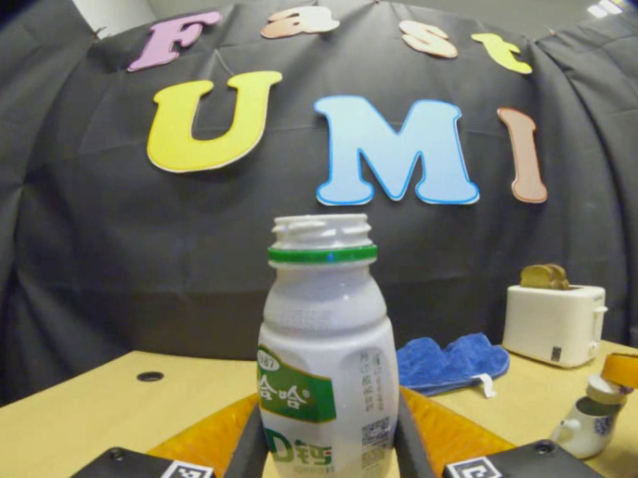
Prompt: what is distance of the spot at pixel [397, 131] to the camera
Answer in metres. Answer in JSON.
Response: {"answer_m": 0.67}

Prompt: For this image, determine the depth of the spot at pixel [120, 130]. Answer in metres. Answer in JSON.
Response: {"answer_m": 0.70}

Prompt: Checking: how far is the spot at pixel [93, 212] from my camera right now (metres)? Answer in JSON.
Response: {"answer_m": 0.65}

Prompt: Depth of the spot at pixel [234, 230] from the viewer (metres)? Answer in JSON.
Response: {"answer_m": 0.64}

